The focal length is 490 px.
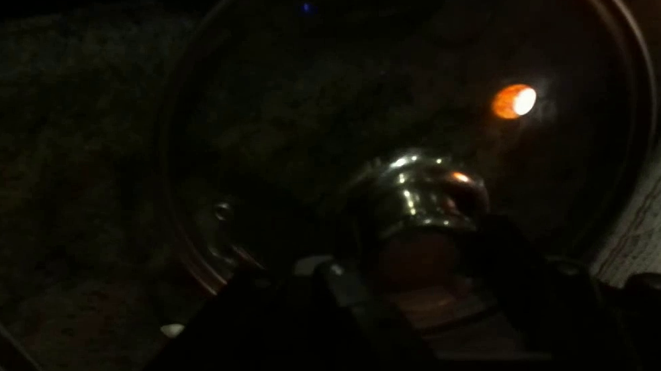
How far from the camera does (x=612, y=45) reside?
0.173 m

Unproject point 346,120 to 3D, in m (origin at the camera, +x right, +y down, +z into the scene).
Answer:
(0.006, -0.025, 0.188)

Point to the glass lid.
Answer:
(271, 86)

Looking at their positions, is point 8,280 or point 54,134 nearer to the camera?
point 54,134

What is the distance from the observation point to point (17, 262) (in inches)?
9.07

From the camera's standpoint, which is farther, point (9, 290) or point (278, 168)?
point (9, 290)

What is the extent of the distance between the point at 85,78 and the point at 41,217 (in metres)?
0.075

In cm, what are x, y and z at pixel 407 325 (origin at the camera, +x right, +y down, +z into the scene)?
(1.5, 2.8, 9.6)

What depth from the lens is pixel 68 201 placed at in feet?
0.688

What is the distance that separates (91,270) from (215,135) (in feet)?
0.337

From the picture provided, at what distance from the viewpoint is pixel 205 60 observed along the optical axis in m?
0.172

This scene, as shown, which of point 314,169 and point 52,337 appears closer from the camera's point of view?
point 314,169

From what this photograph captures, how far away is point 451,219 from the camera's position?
151 mm

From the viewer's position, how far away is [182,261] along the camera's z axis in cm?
22.5

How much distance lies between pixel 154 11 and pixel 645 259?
0.229 metres

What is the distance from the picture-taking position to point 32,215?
0.703 ft

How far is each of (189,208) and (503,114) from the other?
0.435 ft

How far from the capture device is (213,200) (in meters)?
0.208
